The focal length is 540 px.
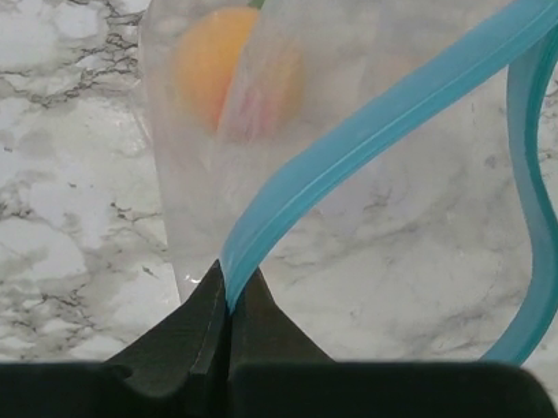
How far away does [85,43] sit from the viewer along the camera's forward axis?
0.368 metres

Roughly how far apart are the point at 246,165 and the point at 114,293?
141mm

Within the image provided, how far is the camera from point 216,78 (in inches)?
14.16

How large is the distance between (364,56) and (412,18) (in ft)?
0.132

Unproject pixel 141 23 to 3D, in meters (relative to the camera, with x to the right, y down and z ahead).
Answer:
(-0.095, -0.128, 0.364)

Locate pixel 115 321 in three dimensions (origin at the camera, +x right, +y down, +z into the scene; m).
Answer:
(-0.124, 0.086, 0.404)

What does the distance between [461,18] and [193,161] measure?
20.6 centimetres

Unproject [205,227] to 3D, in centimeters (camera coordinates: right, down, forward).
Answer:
(-5.3, 1.3, 38.6)

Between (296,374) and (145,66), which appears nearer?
(296,374)

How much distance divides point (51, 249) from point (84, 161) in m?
0.072

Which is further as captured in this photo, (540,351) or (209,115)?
(540,351)

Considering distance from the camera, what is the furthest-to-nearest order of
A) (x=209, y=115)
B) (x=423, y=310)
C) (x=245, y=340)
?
(x=423, y=310) > (x=209, y=115) > (x=245, y=340)

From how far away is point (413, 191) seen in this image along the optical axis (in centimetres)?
37.4

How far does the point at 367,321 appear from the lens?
0.393 metres

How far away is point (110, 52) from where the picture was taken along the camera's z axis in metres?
0.368

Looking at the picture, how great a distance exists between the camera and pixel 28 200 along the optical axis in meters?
0.390

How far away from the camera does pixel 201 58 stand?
1.179 ft

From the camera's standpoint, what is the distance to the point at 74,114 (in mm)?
377

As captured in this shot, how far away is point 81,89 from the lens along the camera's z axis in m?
0.374

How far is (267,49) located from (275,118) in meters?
0.045

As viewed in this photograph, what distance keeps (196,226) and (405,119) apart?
11.58 inches

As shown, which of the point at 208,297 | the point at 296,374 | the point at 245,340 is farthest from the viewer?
the point at 208,297

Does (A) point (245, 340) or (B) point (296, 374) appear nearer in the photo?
(B) point (296, 374)
